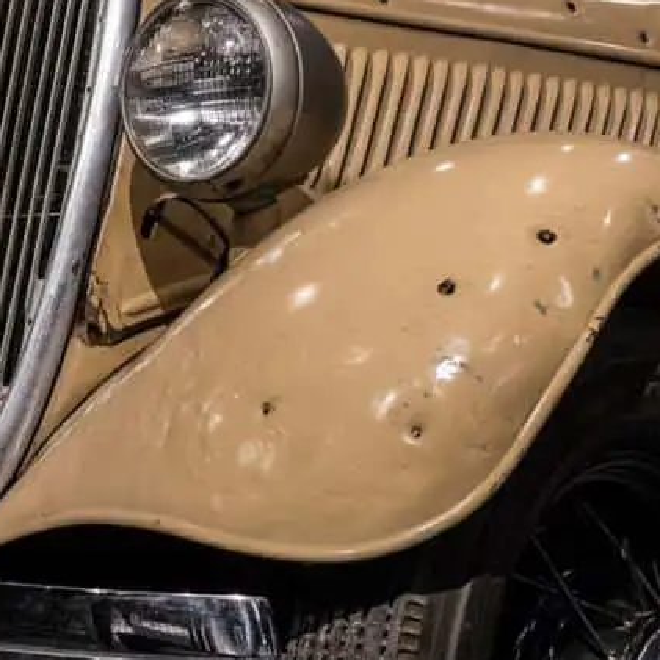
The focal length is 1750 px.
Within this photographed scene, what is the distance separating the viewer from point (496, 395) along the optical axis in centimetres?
164

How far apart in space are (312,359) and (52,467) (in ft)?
1.03

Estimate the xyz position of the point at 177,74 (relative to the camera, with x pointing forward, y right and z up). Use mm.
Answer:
(1889, -164, 275)

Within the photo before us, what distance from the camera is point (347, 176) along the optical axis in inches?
86.9

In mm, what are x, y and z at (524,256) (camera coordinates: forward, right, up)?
(1738, 194, 73)

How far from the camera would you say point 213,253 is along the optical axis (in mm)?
2029

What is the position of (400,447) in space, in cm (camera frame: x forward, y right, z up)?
(162, 7, -11)

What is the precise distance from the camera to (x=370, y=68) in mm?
2232

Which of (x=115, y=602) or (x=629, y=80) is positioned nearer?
(x=115, y=602)

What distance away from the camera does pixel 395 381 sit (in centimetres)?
165

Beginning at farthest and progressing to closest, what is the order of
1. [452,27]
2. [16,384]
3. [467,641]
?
[452,27] → [16,384] → [467,641]

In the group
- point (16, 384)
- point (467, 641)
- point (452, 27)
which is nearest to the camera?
point (467, 641)

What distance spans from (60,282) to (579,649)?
0.70 meters

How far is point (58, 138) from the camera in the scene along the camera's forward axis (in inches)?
79.2

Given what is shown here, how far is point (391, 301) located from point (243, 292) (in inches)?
7.2

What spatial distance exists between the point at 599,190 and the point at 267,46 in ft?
1.25

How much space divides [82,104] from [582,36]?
0.78 m

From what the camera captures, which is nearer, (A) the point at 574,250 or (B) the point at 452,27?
(A) the point at 574,250

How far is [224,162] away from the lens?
186 centimetres

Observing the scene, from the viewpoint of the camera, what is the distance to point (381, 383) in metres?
1.66

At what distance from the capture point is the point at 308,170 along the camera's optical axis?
1947 mm

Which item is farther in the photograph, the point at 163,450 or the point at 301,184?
the point at 301,184

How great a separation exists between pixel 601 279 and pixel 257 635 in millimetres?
487
